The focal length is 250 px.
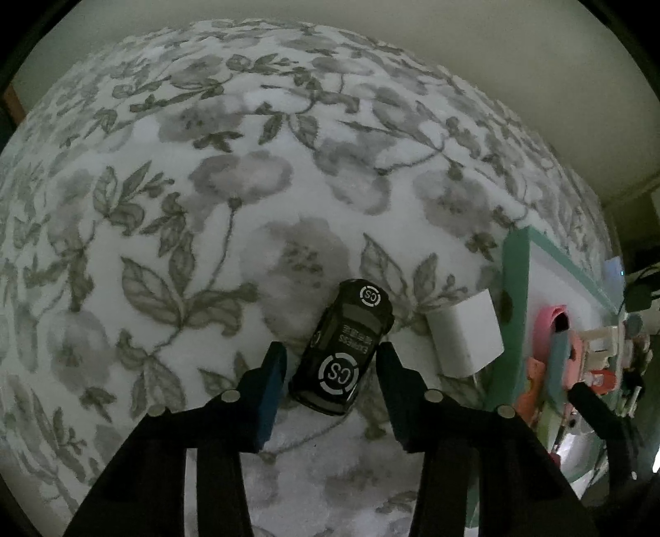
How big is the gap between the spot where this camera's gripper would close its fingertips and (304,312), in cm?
2.4

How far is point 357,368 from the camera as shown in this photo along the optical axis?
107mm

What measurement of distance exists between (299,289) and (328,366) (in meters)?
0.048

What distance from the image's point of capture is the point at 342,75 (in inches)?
7.55

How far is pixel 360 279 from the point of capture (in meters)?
0.134

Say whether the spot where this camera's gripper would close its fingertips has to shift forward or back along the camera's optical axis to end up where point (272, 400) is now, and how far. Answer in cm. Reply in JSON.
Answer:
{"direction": "back", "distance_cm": 4.1}

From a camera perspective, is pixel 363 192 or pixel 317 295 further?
pixel 363 192

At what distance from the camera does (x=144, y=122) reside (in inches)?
5.21

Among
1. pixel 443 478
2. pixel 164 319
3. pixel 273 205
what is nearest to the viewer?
pixel 443 478

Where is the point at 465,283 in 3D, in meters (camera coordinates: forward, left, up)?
(0.160, -0.095, 0.000)

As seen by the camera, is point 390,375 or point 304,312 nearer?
point 390,375

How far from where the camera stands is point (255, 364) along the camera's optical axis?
12.5cm

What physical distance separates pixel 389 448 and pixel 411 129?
0.238 m

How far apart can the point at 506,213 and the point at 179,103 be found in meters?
0.310

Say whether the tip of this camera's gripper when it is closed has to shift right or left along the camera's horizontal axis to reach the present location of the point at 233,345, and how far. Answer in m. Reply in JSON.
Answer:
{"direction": "left", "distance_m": 0.050}

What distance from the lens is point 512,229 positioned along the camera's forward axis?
0.182 meters

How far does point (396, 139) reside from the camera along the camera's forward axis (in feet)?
0.529

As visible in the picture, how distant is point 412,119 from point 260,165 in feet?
0.468

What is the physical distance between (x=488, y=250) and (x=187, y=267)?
0.212 meters

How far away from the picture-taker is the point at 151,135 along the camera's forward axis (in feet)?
0.450

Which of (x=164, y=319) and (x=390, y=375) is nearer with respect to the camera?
(x=390, y=375)

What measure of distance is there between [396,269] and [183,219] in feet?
0.443

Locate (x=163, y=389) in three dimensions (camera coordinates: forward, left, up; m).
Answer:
(0.110, 0.092, -0.059)

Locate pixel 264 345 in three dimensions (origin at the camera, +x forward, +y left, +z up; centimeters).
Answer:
(12.8, 3.4, -3.2)

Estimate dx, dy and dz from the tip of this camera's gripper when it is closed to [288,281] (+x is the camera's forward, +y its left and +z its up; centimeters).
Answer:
(0.7, 2.2, 3.6)

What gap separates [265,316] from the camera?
13.1 cm

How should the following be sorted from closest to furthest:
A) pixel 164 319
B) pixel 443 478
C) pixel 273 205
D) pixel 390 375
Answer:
pixel 443 478, pixel 390 375, pixel 164 319, pixel 273 205
